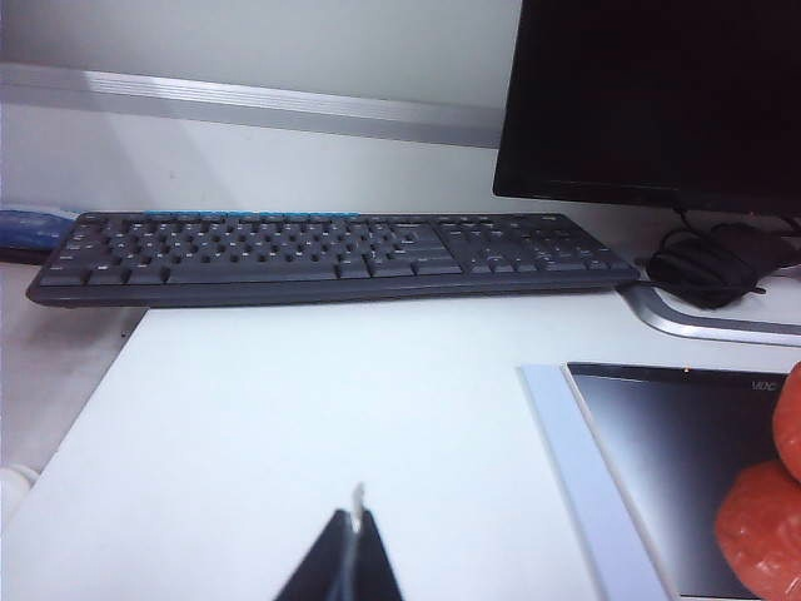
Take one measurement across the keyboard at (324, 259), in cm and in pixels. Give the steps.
True span ≈ 42.9 cm
Endpoints: (48, 259), (620, 259)
Apparent span = 620 − 48 = 572 px
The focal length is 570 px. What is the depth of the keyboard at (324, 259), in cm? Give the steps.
Depth = focal length × true span ÷ apparent span = 570 × 42.9 ÷ 572 = 42.8 cm
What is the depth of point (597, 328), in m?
0.418
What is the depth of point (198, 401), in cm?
30.5
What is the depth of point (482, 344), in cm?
38.2
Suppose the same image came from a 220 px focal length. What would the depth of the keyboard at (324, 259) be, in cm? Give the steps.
Depth = focal length × true span ÷ apparent span = 220 × 42.9 ÷ 572 = 16.5 cm
